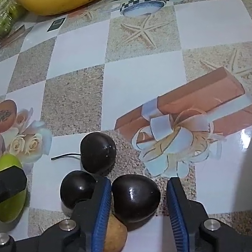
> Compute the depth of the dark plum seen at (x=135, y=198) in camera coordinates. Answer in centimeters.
11.7
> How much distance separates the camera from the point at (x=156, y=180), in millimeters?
136
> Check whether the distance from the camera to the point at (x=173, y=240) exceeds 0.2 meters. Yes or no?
No
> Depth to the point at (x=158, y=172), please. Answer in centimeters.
13.8
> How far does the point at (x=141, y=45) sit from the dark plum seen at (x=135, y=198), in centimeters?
12.7
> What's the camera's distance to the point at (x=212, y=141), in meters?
0.132
